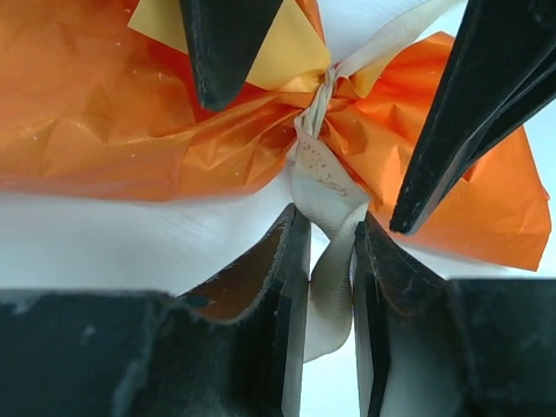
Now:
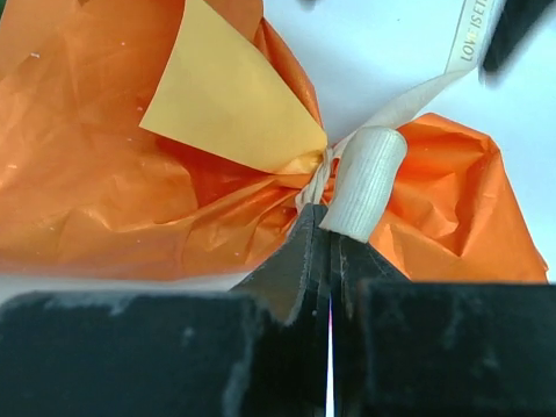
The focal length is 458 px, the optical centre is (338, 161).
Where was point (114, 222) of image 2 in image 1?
[105, 134]
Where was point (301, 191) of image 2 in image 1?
[302, 113]
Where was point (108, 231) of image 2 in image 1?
[99, 144]
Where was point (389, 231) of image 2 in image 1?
[396, 153]
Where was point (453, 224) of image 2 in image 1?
hidden
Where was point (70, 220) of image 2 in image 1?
[55, 129]
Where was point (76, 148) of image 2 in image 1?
[56, 50]
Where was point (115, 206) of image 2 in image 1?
[105, 116]
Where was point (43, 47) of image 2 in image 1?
out of view
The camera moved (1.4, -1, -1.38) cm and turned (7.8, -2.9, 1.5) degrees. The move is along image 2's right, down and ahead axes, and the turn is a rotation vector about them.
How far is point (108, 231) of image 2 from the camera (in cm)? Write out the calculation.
In image 1: (99, 144)
Lens distortion: small
With the camera's turn undone = (99, 144) rotated by (-7.8, 2.9, -1.5) degrees = (127, 212)
Disparity in x = 127 - 108 = 19 px
Pixels from centre = 127 - 338 = -211 px
Depth = (focal length * move right - pixels from centre * move ahead) / disparity = (458 * 1.4 - (-211) * (-1.38)) / 19 = (641.2 - 291.18) / 19 = 350.02 / 19 = 18.4 cm
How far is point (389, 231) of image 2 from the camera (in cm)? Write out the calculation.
In image 1: (396, 153)
Lens distortion: small
With the camera's turn undone = (396, 153) rotated by (-7.8, 2.9, -1.5) degrees = (421, 214)
Disparity in x = 421 - 389 = 32 px
Pixels from centre = 421 - 338 = 83 px
Depth = (focal length * move right - pixels from centre * move ahead) / disparity = (458 * 1.4 - 83 * (-1.38)) / 32 = (641.2 - (-114.54)) / 32 = 755.74 / 32 = 23.6 cm
